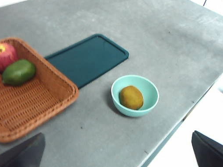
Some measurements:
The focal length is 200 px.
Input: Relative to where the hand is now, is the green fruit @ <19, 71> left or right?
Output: left
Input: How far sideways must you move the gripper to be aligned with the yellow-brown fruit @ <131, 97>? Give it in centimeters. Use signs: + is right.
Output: +3.0
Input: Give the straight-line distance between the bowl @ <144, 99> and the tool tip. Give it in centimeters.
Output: 42.7
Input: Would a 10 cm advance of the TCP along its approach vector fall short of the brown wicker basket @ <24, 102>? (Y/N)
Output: Y
